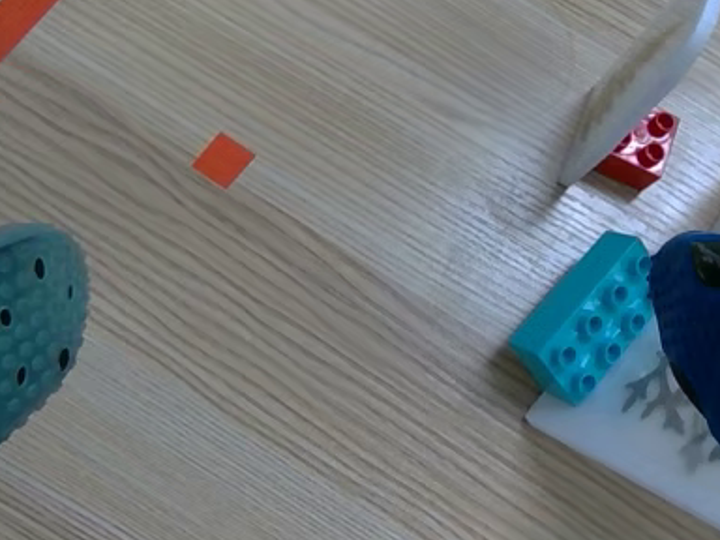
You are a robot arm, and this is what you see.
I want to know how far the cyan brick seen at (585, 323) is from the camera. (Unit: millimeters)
That's 274 mm.
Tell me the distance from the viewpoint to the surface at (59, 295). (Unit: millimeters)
Depth: 110 mm.
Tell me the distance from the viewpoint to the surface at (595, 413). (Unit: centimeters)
Approximately 27.7 cm.
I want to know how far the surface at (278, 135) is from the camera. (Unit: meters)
0.330 m, roughly.
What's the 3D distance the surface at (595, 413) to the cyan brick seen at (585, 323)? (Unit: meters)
Somewhere around 0.035 m.
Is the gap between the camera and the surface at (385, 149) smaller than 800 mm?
Yes
